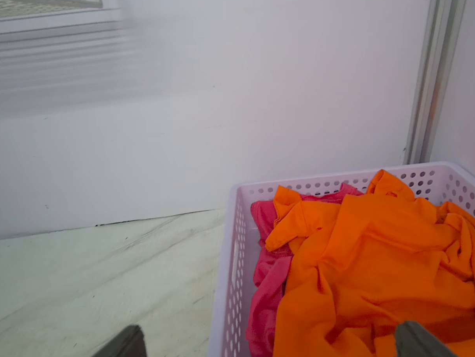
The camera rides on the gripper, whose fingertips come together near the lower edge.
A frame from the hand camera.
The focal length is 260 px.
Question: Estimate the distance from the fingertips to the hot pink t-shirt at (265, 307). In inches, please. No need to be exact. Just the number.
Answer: 7

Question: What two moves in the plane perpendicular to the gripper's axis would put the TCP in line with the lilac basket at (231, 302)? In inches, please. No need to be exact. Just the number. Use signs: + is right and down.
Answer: (-2, 5)

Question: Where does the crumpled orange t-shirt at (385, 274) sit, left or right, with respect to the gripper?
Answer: right

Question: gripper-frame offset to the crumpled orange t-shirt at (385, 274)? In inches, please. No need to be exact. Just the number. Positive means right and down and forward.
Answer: (5, 5, 6)

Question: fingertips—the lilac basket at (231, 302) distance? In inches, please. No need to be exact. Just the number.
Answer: 7

